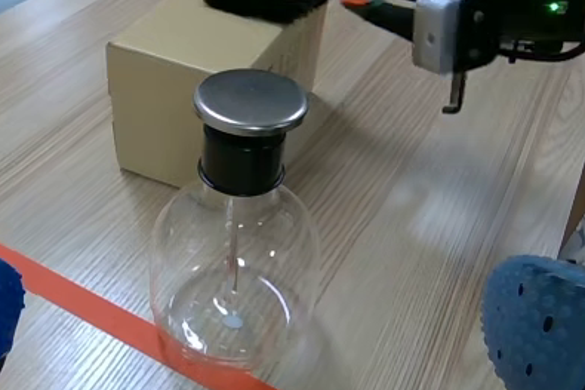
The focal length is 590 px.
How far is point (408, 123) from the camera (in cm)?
49.5
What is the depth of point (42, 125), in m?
0.49
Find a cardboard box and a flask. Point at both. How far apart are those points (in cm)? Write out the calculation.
Cardboard box: at (184, 42), depth ≈ 37.6 cm
Flask: at (234, 245), depth ≈ 28.9 cm
Gap across the image ≈ 13.6 cm
Depth gap = 37.6 − 28.9 = 8.7 cm
Distance = √(gap across the image² + depth gap²) = √(13.6² + 8.7²) = 16.1 cm
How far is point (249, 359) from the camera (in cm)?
33.6
